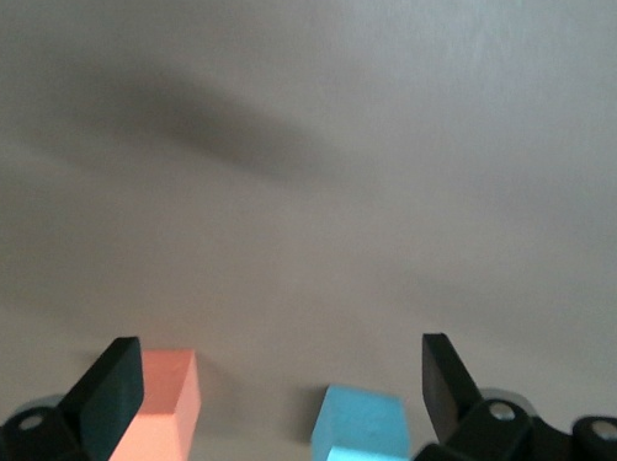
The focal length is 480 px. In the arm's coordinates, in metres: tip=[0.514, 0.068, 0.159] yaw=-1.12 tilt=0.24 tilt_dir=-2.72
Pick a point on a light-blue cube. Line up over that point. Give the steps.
Light-blue cube: pixel (362, 424)
Going straight down, the gripper lands at: (296, 174)
Error right in the picture ≈ 0.046 m
Error up in the picture ≈ -0.188 m
Picture right, in the arm's axes = (cos(yaw), sin(yaw)) = (cos(-1.12), sin(-1.12)) = (0.436, -0.900)
Picture up, in the arm's axes = (-sin(yaw), cos(yaw)) = (0.900, 0.436)
Move = error right × picture right + error up × picture up = 0.046 × (0.436, -0.900) + (-0.188) × (0.900, 0.436) = (-0.149, -0.123) m
New position = tip + move = (0.514, 0.068) + (-0.149, -0.123) = (0.365, -0.055) m
Distance to move = √((-0.149)² + (-0.123)²) = 0.193 m
Lined up before the move (within 0.02 m)? 0.193 ≥ 0.02, so no
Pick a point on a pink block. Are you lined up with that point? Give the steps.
Pink block: pixel (159, 435)
Going straight down, the gripper lands at: (296, 174)
Error right in the picture ≈ -0.093 m
Error up in the picture ≈ -0.163 m
Picture right, in the arm's axes = (cos(yaw), sin(yaw)) = (cos(-1.12), sin(-1.12)) = (0.436, -0.900)
Picture up, in the arm's axes = (-sin(yaw), cos(yaw)) = (0.900, 0.436)
Move = error right × picture right + error up × picture up = -0.093 × (0.436, -0.900) + (-0.163) × (0.900, 0.436) = (-0.187, 0.013) m
New position = tip + move = (0.514, 0.068) + (-0.187, 0.013) = (0.327, 0.081) m
Distance to move = √((-0.187)² + 0.013²) = 0.187 m
Lined up (within 0.02 m)? 0.187 ≥ 0.02, so no
